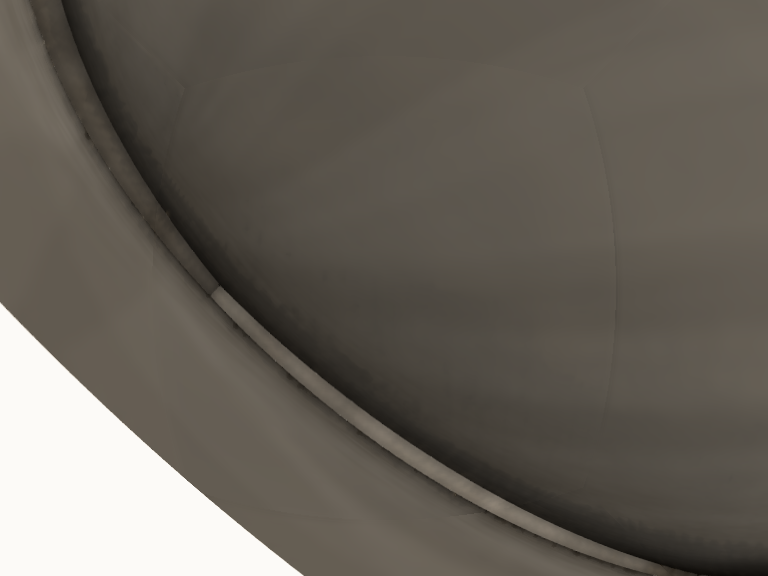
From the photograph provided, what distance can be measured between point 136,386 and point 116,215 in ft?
0.374

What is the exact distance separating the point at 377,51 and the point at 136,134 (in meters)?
0.563

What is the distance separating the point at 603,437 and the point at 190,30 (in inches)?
13.18

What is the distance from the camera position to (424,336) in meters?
0.187

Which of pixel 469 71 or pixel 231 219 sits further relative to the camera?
pixel 231 219

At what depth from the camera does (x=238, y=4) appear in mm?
66

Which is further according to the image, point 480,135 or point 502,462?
point 502,462

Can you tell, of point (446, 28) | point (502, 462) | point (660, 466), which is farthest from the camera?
point (502, 462)

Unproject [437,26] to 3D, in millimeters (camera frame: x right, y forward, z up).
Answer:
(13, 49, 61)

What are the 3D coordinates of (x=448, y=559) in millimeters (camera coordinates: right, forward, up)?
(9, 29, -39)

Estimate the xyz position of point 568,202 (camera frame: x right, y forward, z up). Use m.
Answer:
(0.048, 0.064, 0.022)

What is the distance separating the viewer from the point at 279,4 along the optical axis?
0.202 ft

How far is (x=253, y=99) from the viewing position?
11.0 centimetres

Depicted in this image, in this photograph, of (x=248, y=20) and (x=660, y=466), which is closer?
(x=248, y=20)

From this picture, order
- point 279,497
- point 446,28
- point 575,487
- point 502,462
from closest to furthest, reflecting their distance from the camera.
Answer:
point 279,497, point 446,28, point 575,487, point 502,462

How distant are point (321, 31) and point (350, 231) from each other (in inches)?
3.80

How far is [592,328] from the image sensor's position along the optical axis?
0.088m

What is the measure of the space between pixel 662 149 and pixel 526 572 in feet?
0.316

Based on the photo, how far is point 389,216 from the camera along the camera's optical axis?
0.119 m

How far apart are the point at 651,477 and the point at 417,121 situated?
27.6cm

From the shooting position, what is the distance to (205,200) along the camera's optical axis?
0.306 meters

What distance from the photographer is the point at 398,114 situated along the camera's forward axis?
7.8cm

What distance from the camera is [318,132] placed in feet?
0.342
